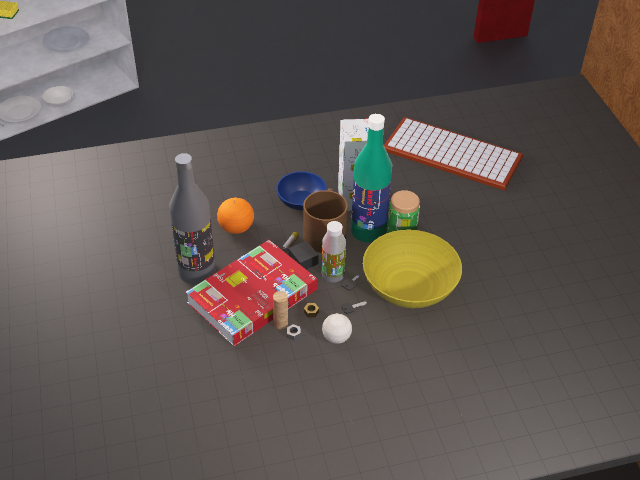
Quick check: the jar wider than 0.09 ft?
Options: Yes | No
Yes
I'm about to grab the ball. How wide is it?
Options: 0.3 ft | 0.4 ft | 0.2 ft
0.2 ft
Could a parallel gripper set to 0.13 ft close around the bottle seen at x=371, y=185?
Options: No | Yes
No
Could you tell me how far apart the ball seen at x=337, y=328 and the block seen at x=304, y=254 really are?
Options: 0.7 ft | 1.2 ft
0.7 ft
